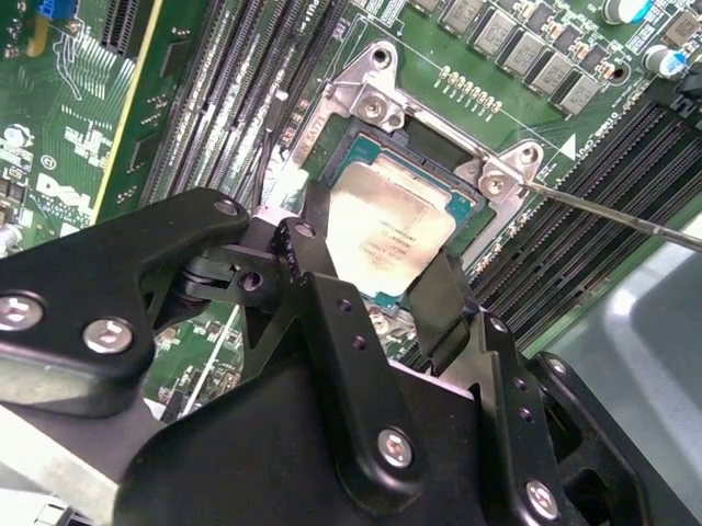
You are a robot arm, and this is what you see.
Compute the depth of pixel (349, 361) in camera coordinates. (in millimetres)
Pixel (349, 361) sits about 74 millimetres away.
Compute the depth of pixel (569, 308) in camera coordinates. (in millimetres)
Pixel (569, 308) sits about 169 millimetres away.
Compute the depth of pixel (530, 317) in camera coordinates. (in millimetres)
Pixel (530, 317) sits about 172 millimetres away.
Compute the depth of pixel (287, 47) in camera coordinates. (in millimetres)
Pixel (287, 47) sits about 127 millimetres away.
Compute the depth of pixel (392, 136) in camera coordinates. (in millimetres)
Pixel (392, 136) sits about 137 millimetres away.
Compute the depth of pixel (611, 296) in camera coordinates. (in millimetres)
Pixel (611, 296) sits about 165 millimetres away.
